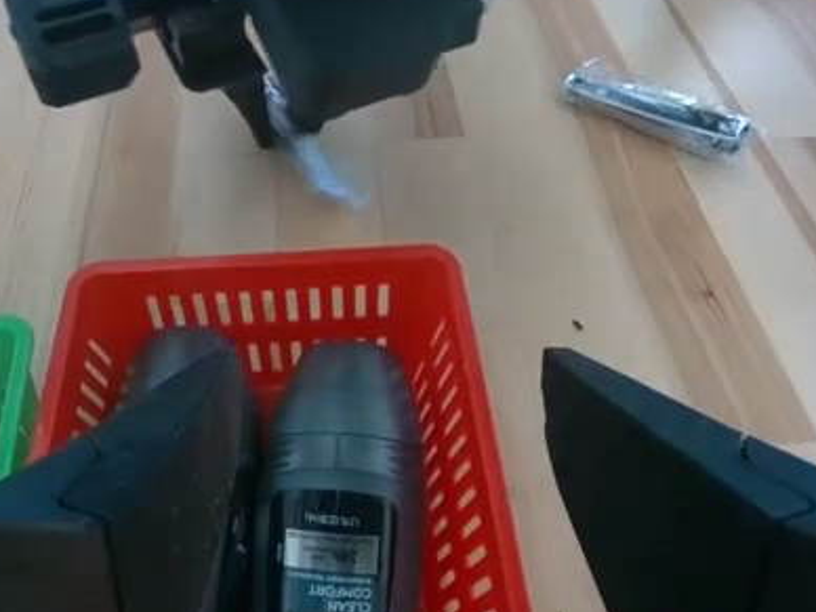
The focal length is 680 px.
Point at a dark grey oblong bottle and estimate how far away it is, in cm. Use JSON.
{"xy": [339, 522], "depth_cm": 17.1}
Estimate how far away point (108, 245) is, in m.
0.278
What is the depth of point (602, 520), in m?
0.086
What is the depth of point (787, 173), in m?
0.294
